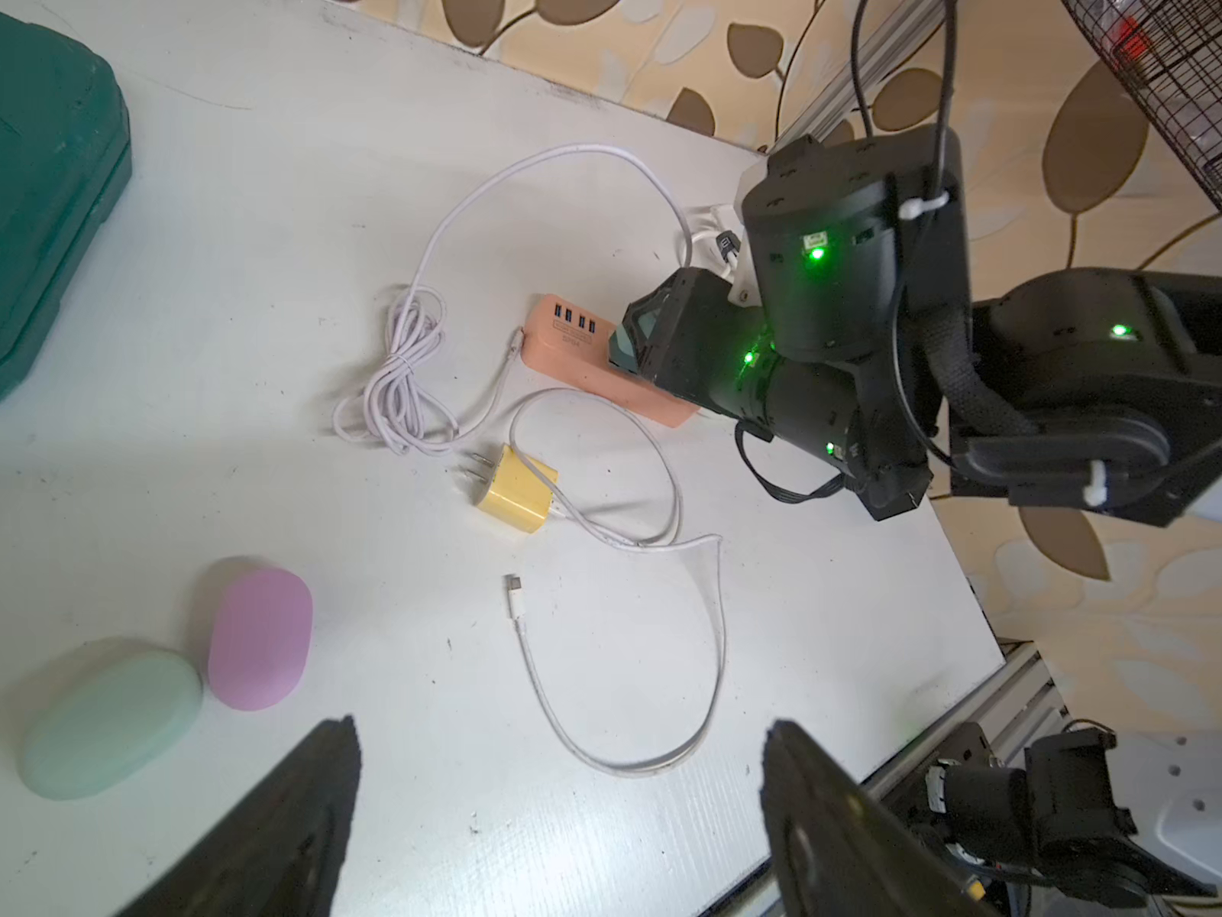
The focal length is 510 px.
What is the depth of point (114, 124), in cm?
27.2
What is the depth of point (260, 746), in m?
0.242
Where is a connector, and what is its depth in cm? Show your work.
Position in the image: (518, 498)
Endpoints: (473, 453), (539, 527)
Size in the image = √((539 - 473)² + (527 - 453)²) = 99 px
True size ≈ 6.8 cm
Distance from the camera = focal length · true size / size in the image = 510 · 6.8 / 99 = 35.0 cm
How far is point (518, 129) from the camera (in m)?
0.514
